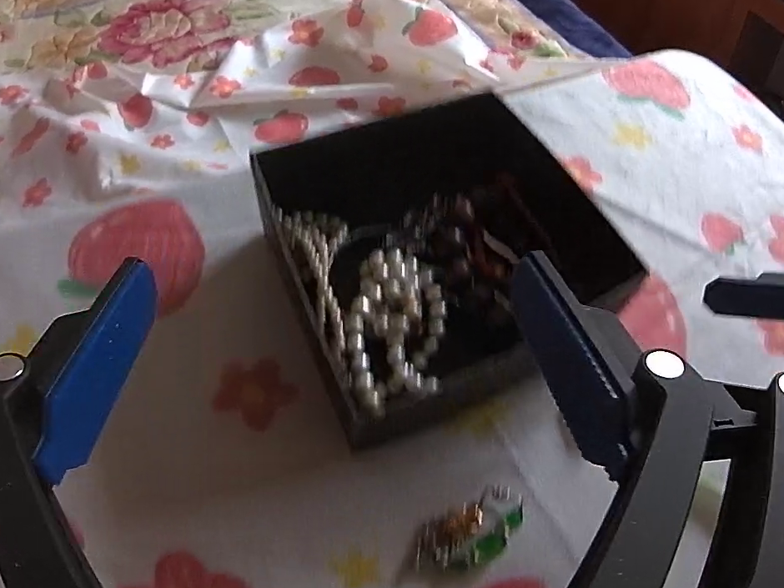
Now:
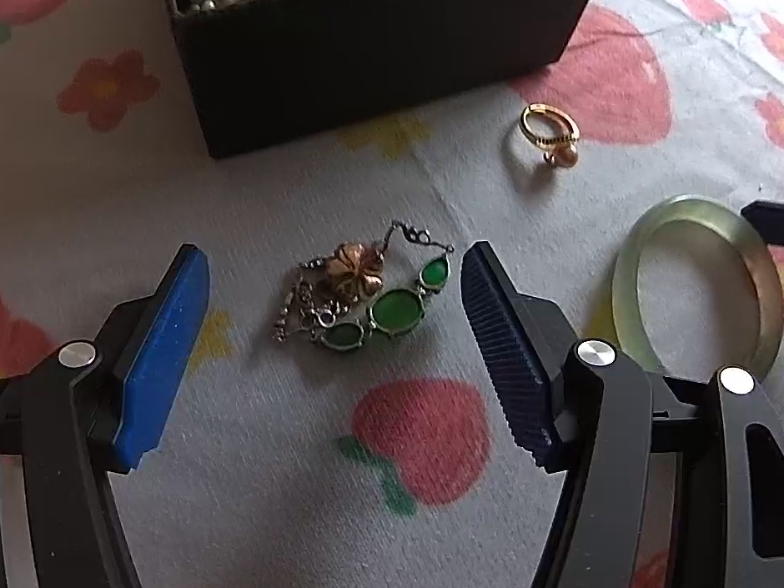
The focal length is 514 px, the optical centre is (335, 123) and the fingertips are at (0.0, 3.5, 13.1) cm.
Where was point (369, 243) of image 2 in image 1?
[470, 503]
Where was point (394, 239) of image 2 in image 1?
[486, 498]
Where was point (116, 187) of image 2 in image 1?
[279, 475]
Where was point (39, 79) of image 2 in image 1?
[187, 376]
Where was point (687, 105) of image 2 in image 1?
[700, 344]
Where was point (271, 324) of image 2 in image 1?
[408, 561]
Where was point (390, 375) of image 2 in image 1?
[486, 581]
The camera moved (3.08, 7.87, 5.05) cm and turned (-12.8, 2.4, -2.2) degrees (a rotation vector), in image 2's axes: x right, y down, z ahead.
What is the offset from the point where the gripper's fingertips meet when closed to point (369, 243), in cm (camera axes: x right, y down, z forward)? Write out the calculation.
In image 1: (470, 503)
Lens distortion: too large to triangulate
Depth by eye ≈ 13.5 cm
Right of the camera = (x − centre x) × depth / focal length = (369 − 335) × 13.5 / 514 = 0.9 cm
Down from the camera = (y − centre y) × depth / focal length = (243 − 123) × 13.5 / 514 = 3.2 cm
From the fingertips = (right, down, depth) − fingertips = (0.9, 3.2, 13.5) − (0.0, 3.5, 13.1) = (0.9, -0.3, 0.4) cm
Would closing now pinch that exact spot? yes
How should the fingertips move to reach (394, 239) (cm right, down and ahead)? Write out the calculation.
In image 1: (486, 498)
Lens distortion: too large to triangulate
Depth by eye ≈ 13.5 cm
Right of the camera = (x − centre x) × depth / focal length = (394 − 335) × 13.5 / 514 = 1.5 cm
Down from the camera = (y − centre y) × depth / focal length = (239 − 123) × 13.5 / 514 = 3.0 cm
From the fingertips = (right, down, depth) − fingertips = (1.5, 3.0, 13.5) − (0.0, 3.5, 13.1) = (1.5, -0.5, 0.4) cm
Would closing now pinch that exact spot? maybe
